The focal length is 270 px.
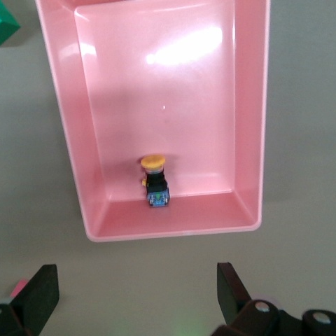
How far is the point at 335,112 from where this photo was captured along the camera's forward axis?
0.420m

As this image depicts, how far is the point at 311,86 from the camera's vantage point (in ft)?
1.332

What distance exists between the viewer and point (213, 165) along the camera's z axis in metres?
0.448

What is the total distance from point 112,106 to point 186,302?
16.35 inches

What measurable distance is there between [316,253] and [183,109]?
0.368 metres

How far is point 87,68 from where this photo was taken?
1.282 ft

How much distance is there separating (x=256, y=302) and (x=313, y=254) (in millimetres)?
480

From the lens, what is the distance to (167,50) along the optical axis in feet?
1.260

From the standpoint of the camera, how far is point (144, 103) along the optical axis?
41.0cm

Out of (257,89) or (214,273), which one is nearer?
(257,89)

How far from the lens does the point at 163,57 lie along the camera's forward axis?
1.269ft

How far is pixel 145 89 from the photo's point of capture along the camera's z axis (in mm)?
403

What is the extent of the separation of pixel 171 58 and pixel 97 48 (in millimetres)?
106

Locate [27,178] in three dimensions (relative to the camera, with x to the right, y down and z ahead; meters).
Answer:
(-0.239, 0.017, 0.448)

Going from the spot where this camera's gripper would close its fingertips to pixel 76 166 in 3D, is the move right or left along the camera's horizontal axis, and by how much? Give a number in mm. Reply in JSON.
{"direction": "left", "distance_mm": 101}

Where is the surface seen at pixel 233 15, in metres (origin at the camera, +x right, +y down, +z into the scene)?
(0.089, -0.207, 0.370)

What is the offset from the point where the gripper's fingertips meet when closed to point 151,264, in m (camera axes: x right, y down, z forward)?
(-0.014, 0.124, 0.354)

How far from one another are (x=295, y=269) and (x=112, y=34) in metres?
0.523

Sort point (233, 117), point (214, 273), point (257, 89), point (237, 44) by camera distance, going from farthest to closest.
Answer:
point (214, 273), point (233, 117), point (237, 44), point (257, 89)

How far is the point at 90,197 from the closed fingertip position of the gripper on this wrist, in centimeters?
25.0

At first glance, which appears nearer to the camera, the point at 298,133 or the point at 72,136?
the point at 72,136

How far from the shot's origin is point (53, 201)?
1.525 feet

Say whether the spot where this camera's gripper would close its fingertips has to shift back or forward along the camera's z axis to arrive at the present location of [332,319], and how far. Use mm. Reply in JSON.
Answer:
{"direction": "back", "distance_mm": 67}

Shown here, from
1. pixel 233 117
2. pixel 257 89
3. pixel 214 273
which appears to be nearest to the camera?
pixel 257 89

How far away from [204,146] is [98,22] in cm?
23.7

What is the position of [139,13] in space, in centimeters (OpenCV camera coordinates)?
(-4.0, -21.1, 36.6)

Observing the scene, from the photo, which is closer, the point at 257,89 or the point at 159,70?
the point at 257,89
